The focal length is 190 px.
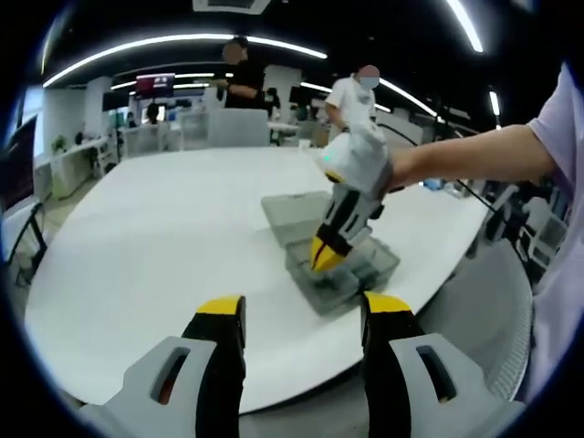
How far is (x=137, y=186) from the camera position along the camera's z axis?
508mm

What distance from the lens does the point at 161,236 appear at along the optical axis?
1.066ft

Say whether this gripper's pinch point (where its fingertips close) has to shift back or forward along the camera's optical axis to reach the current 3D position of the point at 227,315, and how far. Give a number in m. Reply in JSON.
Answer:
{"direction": "back", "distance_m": 0.044}

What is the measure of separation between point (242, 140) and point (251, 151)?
28.3 cm

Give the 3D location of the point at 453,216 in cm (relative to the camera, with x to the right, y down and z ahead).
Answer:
(65.4, 1.9, 63.0)

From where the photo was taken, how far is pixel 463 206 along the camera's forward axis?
786 millimetres

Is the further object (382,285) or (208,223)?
(208,223)

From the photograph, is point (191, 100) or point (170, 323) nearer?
point (170, 323)

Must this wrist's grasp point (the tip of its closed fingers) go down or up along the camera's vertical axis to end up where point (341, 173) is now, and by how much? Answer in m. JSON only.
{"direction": "up", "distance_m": 0.091}

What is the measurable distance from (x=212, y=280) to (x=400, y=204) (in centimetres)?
64.0

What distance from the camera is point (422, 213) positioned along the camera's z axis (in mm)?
602

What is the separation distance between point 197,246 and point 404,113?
5.853 metres

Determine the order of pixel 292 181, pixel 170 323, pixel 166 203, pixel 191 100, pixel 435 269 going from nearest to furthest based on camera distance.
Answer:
pixel 170 323
pixel 435 269
pixel 166 203
pixel 292 181
pixel 191 100

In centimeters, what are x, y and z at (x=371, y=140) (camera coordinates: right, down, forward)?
(7.1, -7.0, 17.3)

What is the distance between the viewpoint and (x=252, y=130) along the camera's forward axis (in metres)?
1.304

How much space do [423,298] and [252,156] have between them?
952 millimetres

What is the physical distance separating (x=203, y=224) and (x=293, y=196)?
208mm

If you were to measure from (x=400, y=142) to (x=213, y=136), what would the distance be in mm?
1374

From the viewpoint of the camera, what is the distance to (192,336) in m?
0.060

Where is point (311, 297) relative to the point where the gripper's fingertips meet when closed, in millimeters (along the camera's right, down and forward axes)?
(20, 68, 128)

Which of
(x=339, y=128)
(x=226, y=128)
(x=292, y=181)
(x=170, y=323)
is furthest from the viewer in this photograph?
(x=339, y=128)

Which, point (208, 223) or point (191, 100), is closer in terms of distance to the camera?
point (208, 223)

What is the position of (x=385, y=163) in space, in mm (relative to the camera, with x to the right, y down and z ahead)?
(96, -54, 197)

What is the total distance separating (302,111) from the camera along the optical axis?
11.731ft

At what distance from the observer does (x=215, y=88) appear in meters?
1.779

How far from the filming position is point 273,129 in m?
3.091

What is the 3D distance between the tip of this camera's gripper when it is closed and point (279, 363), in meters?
0.132
